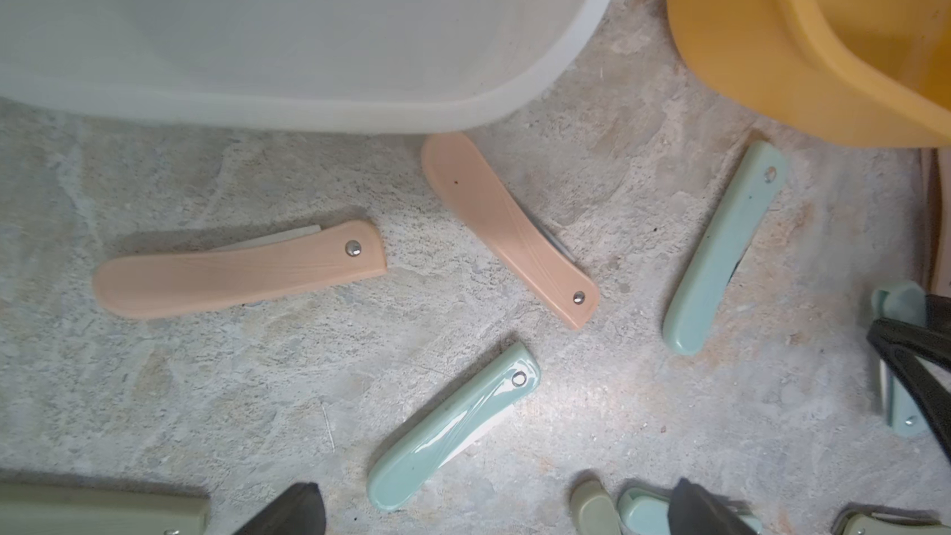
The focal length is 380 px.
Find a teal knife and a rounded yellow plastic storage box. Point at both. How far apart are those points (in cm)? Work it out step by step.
Teal knife: at (507, 380), depth: about 17.1 cm
Rounded yellow plastic storage box: at (880, 37), depth: about 17.0 cm
Difference in the image plane: about 22.3 cm
Depth difference = 17.1 - 17.0 = 0.1 cm
Distance = sqrt(difference in the image plane^2 + depth difference^2) = sqrt(22.3^2 + 0.1^2) = 22.3 cm
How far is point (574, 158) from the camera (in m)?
0.163
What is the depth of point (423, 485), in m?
0.185
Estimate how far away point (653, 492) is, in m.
0.215
